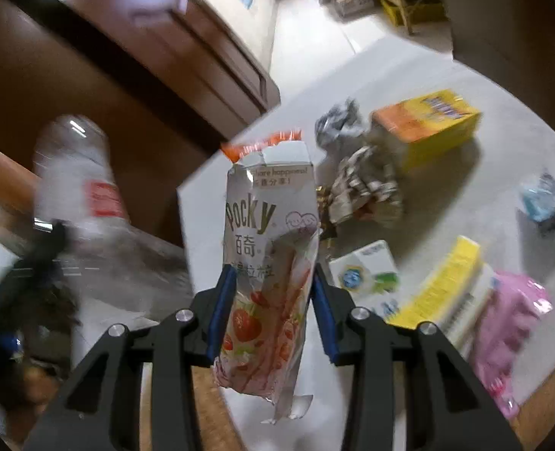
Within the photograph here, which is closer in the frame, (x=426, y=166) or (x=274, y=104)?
(x=426, y=166)

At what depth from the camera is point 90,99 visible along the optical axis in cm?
26.3

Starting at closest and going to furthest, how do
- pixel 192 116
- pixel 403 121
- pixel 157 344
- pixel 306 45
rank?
pixel 157 344 → pixel 403 121 → pixel 192 116 → pixel 306 45

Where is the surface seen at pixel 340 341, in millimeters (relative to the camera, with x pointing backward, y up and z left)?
(-72, -40, -22)

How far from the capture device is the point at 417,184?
218 mm

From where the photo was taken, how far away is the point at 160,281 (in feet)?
1.113

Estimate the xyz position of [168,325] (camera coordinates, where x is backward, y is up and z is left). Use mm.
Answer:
(-72, -36, 38)

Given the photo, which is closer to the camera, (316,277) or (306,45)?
(316,277)

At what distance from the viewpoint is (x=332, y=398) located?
0.181 meters

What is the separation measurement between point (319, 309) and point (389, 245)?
15.3 centimetres

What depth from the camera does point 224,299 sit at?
9.8 centimetres

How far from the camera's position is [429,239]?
0.638ft

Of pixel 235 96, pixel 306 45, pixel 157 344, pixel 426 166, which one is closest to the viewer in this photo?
pixel 157 344

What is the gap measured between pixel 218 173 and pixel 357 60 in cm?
33.4

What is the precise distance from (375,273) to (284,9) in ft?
10.980

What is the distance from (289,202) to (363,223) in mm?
148

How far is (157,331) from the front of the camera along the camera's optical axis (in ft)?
0.224

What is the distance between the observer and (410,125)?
168 millimetres

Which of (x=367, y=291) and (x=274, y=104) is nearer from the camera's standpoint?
(x=367, y=291)

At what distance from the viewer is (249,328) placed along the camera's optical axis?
11.9 cm

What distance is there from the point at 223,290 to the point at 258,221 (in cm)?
3.9

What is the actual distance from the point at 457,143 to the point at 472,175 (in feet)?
0.128

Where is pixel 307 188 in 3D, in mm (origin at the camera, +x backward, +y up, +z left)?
(-118, 19, -16)
